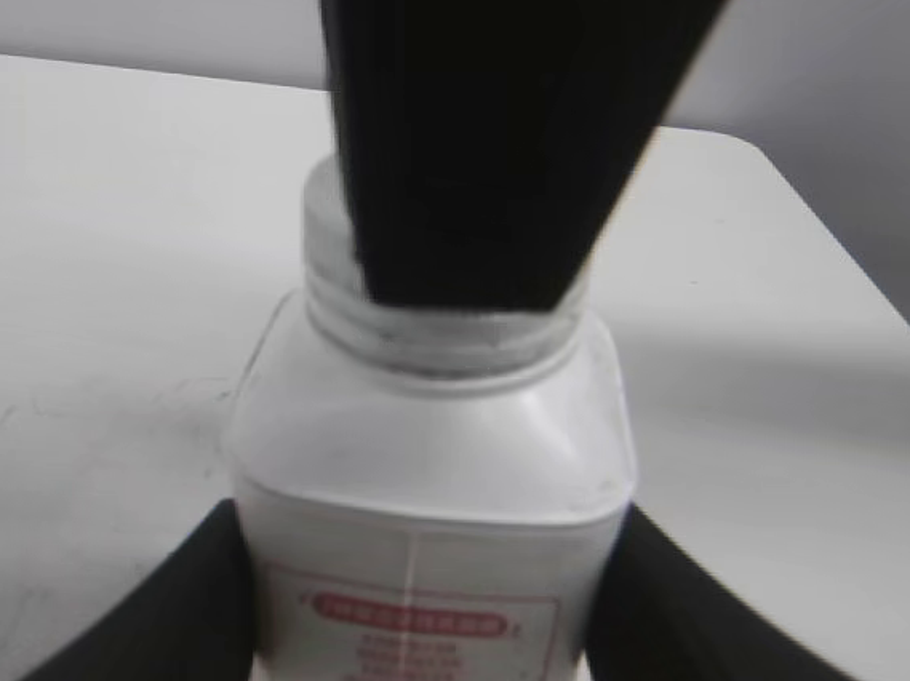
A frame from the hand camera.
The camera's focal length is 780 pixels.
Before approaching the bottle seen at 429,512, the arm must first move 0.000 metres right and 0.020 metres up.
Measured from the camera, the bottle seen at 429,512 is 0.096 metres away.
